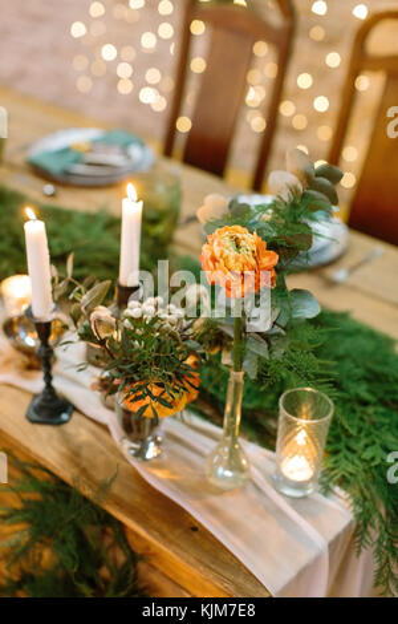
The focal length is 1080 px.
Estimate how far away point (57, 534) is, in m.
1.594
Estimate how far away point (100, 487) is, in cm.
143.5
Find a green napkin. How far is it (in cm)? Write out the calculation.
Position in the image: (76, 156)
Edges: (29, 163), (138, 137)
Apparent size = sqrt((138 - 29)^2 + (163 - 137)^2) = 112 px
True size: about 21.4 cm
Depth = focal length * true size / apparent size = 1080 * 21.4 / 112 = 206.4 cm
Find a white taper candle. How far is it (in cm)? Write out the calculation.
Position in the image: (39, 267)
Edges: (31, 209), (44, 319)
Apparent size = sqrt((44 - 31)^2 + (319 - 209)^2) = 111 px
True size: about 14.2 cm
Depth = focal length * true size / apparent size = 1080 * 14.2 / 111 = 138.2 cm
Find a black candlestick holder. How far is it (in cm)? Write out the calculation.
Position in the image: (48, 394)
Edges: (41, 320), (51, 424)
Apparent size = sqrt((51 - 41)^2 + (424 - 320)^2) = 104 px
True size: about 14.8 cm
Depth = focal length * true size / apparent size = 1080 * 14.8 / 104 = 153.7 cm
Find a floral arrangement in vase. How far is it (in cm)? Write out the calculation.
Position in the image: (262, 282)
Edges: (214, 483), (291, 152)
Apparent size = sqrt((291 - 214)^2 + (483 - 152)^2) = 340 px
True size: about 40.7 cm
Depth = focal length * true size / apparent size = 1080 * 40.7 / 340 = 129.3 cm
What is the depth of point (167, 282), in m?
1.475
